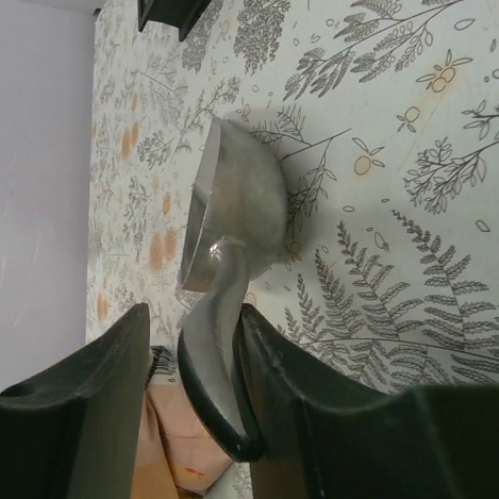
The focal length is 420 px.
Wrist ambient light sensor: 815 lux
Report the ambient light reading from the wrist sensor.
815 lux
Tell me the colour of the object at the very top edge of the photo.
Black
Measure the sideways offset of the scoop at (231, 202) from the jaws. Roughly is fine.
right: 16mm
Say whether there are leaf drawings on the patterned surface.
Yes, the surface is printed with leaf drawings.
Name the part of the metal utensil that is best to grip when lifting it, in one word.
Handle
